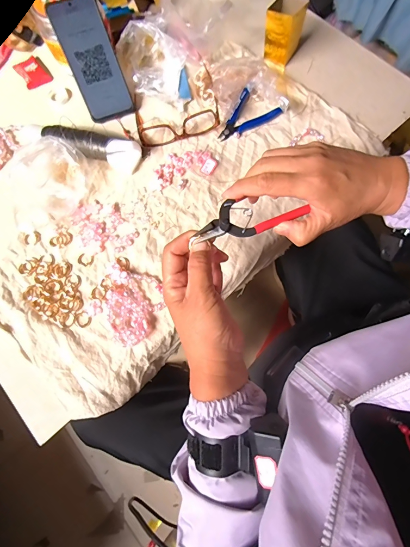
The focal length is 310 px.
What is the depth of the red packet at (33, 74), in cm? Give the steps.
Edges: (25, 60), (42, 85)
Real size ~ 5.5 cm
Size in pixels = sqrt((42 - 25)**2 + (85 - 60)**2) = 30 px
Depth = focal length * real size / size in pixels = 310 * 5.5 / 30 = 56.8 cm
